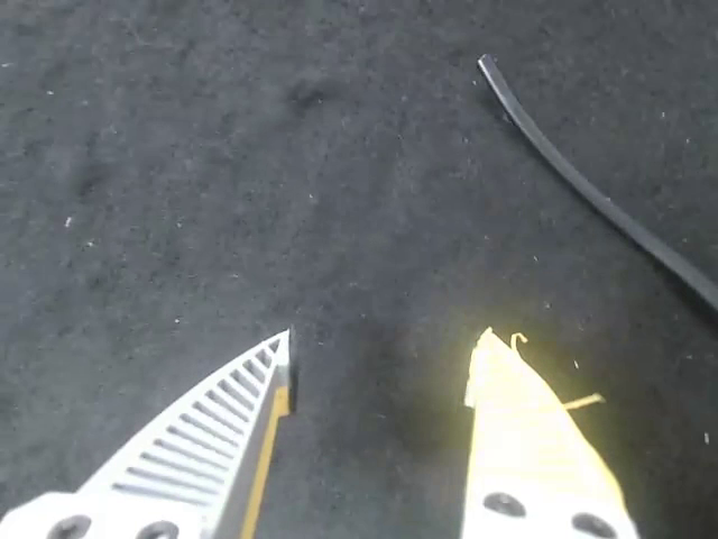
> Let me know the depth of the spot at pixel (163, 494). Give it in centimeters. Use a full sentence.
In this image, the depth of the spot at pixel (163, 494) is roughly 7.5cm.
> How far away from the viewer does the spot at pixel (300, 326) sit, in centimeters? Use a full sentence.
The estimated depth of the spot at pixel (300, 326) from the camera is 15.8cm.
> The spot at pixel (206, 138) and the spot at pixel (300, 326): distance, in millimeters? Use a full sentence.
The real-world distance between the spot at pixel (206, 138) and the spot at pixel (300, 326) is approximately 70mm.
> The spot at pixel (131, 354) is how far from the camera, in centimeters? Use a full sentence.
The range from the camera to the spot at pixel (131, 354) is 15.9cm.
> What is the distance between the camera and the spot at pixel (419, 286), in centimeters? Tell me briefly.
The spot at pixel (419, 286) sits 15.8cm from the camera.
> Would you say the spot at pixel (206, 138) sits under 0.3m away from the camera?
Yes.
